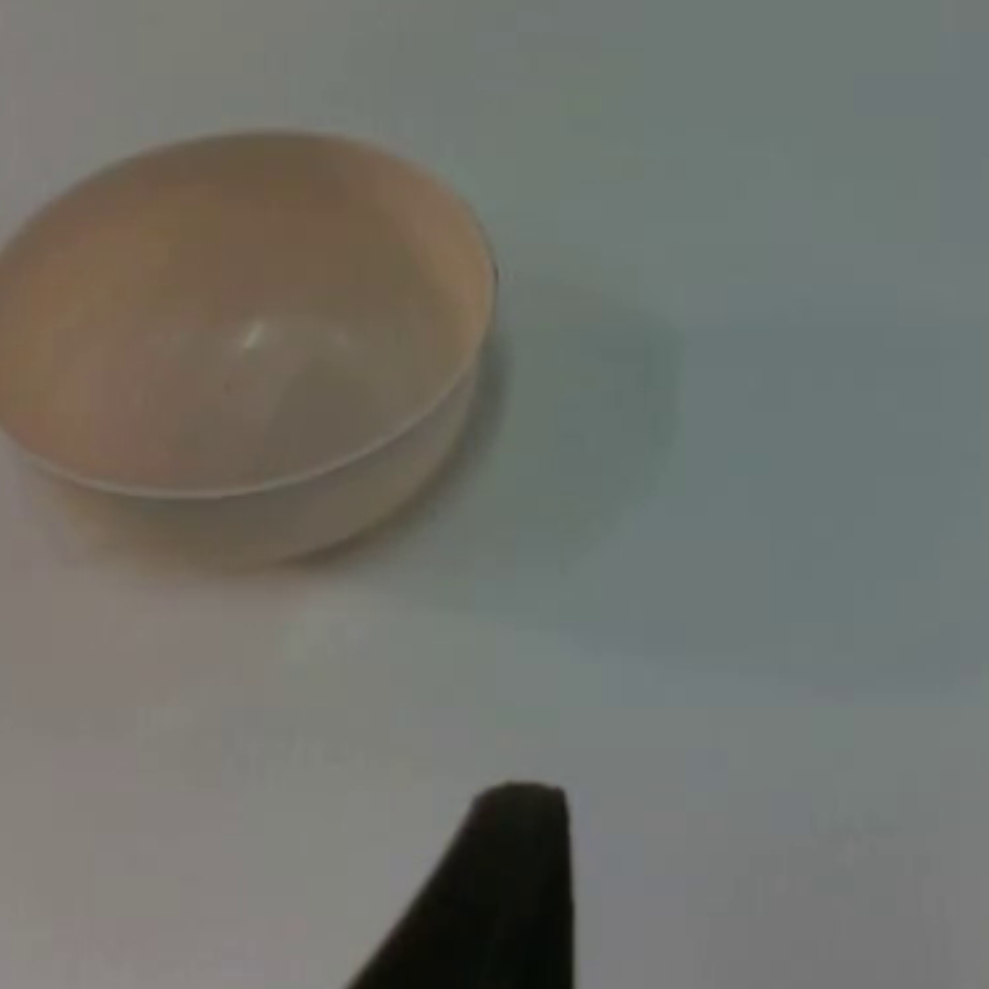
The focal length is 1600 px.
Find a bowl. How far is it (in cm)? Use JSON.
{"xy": [230, 341], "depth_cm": 52.7}
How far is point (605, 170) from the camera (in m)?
0.591
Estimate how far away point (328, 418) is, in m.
0.513
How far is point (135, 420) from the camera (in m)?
0.508
